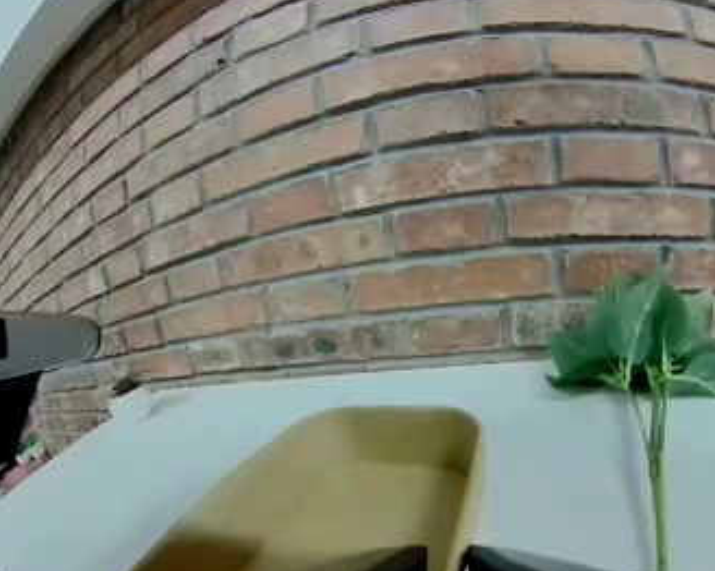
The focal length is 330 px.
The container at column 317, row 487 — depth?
Roughly 6.6 in.

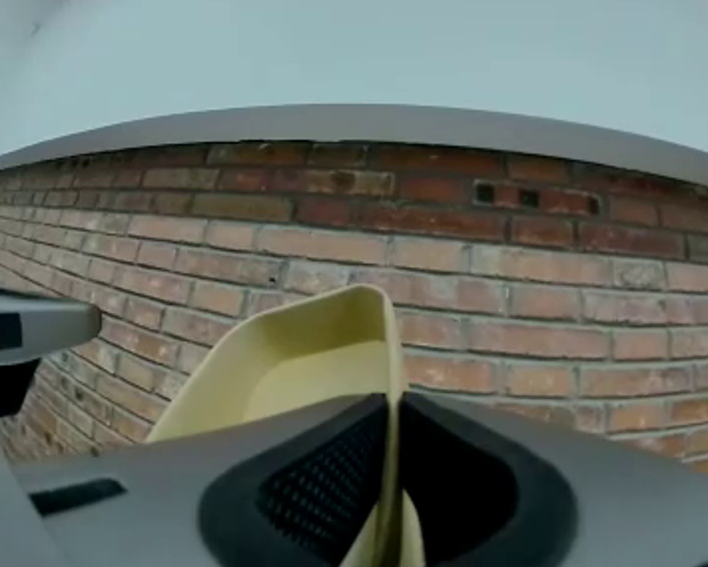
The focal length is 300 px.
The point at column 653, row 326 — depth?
Roughly 13.6 in.

